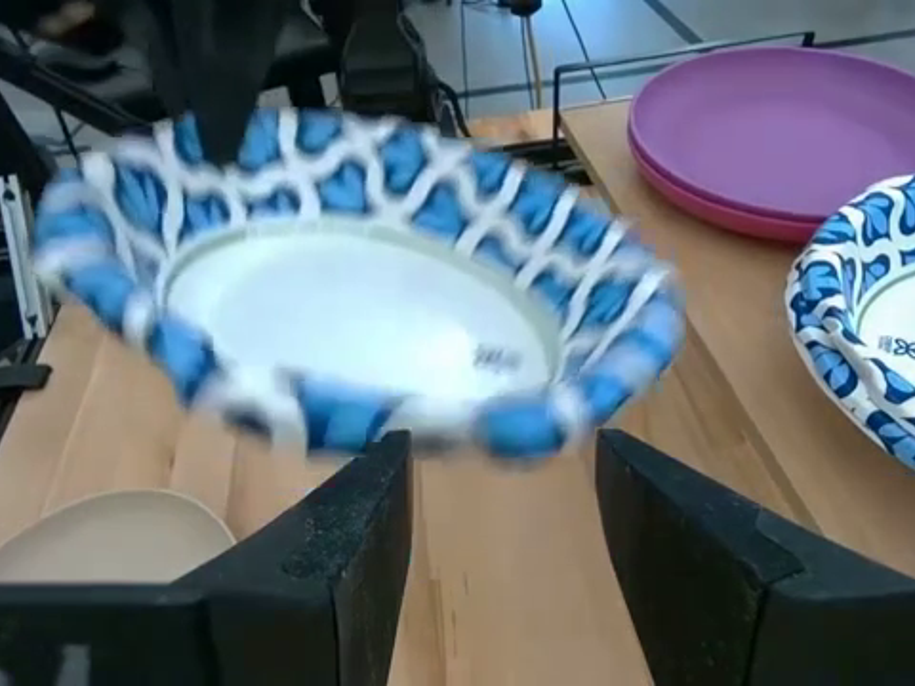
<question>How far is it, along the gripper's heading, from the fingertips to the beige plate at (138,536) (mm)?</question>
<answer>252 mm in the pointing direction.</answer>
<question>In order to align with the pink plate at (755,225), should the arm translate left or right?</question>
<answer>My answer: right.</answer>
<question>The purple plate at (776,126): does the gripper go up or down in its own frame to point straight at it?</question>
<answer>In the gripper frame, the vertical direction toward the purple plate at (776,126) is up.</answer>
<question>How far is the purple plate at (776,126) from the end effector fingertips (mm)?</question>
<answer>The purple plate at (776,126) is 395 mm away.</answer>
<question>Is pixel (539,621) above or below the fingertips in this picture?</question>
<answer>Pixel (539,621) appears below the fingertips in the picture.</answer>
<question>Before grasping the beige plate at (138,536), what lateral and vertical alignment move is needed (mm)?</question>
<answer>Move 227 mm to the left and 212 mm down.</answer>
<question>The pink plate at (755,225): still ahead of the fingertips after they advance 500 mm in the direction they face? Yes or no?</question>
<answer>no</answer>
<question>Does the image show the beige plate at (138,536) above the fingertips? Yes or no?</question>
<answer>No.</answer>
